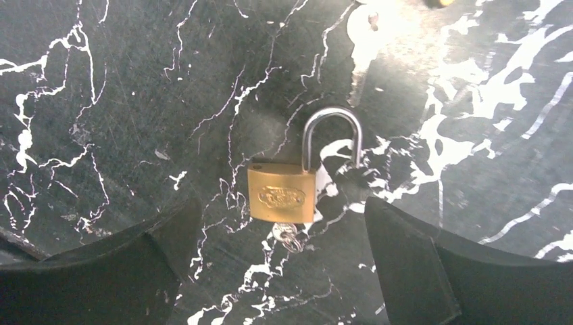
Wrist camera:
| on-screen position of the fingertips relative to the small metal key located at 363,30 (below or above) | Below. |
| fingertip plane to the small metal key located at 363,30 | 2 inches. |
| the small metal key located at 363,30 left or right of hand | Right. |
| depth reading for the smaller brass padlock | 6 inches. |
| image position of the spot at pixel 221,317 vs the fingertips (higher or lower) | Lower. |
